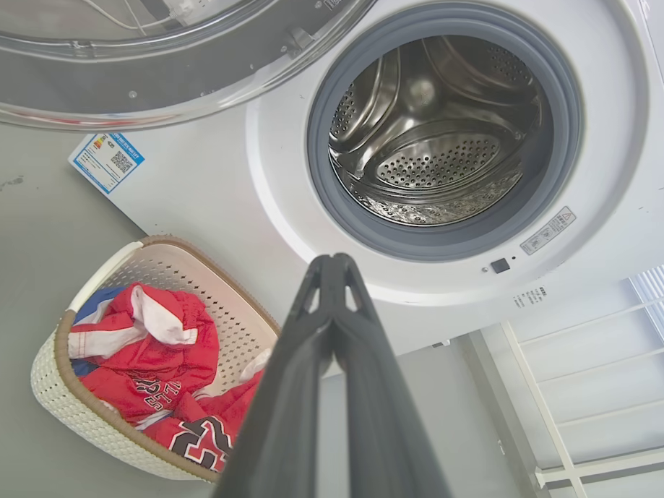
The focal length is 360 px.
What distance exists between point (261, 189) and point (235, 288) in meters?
0.158

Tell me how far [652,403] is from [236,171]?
79.85 inches

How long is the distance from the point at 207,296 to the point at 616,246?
59.7 centimetres

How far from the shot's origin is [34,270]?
476 mm

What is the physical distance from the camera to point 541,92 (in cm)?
39.0

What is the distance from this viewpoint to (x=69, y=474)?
41.7 cm

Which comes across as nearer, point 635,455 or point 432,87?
point 432,87

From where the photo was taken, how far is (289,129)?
1.549 feet

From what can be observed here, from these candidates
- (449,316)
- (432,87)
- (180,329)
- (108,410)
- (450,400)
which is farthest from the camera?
(450,400)

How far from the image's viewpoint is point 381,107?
78.9 cm

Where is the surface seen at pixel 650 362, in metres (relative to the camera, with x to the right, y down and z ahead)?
(1.476, 0.530, 1.532)

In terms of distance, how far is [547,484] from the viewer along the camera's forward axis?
172.9cm

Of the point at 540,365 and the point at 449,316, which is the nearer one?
the point at 449,316

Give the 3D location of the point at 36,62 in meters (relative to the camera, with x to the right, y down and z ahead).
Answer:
(-0.195, -0.123, 0.229)

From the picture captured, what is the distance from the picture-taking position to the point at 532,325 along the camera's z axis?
1.851m

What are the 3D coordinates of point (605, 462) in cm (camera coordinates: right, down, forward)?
(130.5, 102.3, 159.1)

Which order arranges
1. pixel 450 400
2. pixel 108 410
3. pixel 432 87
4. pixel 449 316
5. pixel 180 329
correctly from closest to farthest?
pixel 108 410 → pixel 180 329 → pixel 449 316 → pixel 432 87 → pixel 450 400

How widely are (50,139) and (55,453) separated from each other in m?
0.457

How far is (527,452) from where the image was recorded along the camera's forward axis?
1.778m

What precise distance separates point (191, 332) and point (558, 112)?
0.543 metres

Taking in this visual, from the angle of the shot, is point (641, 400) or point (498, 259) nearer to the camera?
point (498, 259)

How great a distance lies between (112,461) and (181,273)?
9.98 inches

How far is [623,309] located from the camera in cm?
159.1
